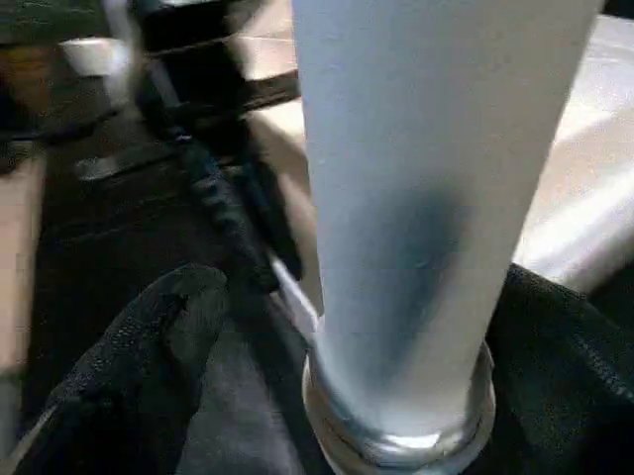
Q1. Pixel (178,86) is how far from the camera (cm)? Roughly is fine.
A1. 19

